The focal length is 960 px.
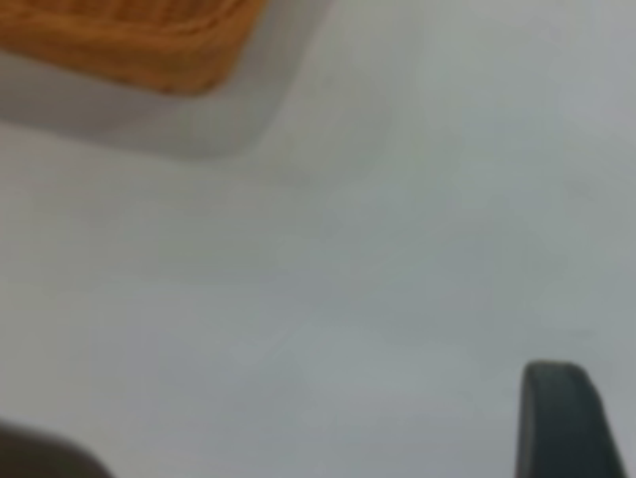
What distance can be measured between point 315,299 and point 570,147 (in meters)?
0.15

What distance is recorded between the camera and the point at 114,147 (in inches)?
19.15

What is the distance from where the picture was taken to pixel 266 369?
1.440ft

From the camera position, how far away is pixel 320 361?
440mm

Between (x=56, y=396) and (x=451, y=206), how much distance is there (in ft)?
0.67

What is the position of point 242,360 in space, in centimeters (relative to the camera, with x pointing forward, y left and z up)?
(44.1, 3.4, -5.5)

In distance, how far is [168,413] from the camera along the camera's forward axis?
0.43m

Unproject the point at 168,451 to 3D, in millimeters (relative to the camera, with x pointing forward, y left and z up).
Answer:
(423, 64, -91)

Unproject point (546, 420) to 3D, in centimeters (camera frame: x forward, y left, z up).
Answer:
(10.8, -2.6, -2.0)

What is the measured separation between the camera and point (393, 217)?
1.546 ft

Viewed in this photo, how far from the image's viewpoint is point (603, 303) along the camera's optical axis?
0.45 metres

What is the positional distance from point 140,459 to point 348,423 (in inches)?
3.57

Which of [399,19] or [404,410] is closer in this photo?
[404,410]

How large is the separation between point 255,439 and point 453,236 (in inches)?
5.30

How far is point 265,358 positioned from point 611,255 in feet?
0.57

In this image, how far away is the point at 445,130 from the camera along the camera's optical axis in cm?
49.2

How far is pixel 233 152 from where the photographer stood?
486 mm

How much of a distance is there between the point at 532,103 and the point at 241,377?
0.21 m

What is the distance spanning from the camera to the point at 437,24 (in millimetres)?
521

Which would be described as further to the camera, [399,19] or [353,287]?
[399,19]
